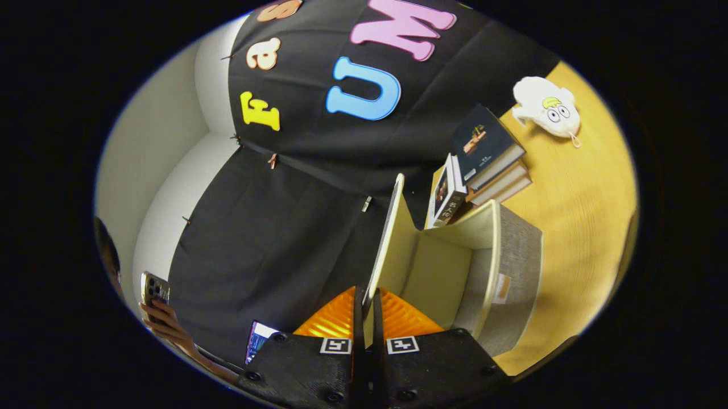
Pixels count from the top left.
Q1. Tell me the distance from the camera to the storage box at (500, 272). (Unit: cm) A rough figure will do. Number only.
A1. 15

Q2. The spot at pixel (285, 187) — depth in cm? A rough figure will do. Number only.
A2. 109

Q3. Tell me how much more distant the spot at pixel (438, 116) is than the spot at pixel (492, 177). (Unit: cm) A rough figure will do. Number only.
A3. 29

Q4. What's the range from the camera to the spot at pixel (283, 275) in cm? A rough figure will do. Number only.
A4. 87

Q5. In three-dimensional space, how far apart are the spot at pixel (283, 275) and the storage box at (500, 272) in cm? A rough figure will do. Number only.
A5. 98

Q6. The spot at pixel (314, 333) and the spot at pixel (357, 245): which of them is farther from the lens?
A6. spot at pixel (357, 245)

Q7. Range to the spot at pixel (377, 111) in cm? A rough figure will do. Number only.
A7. 70

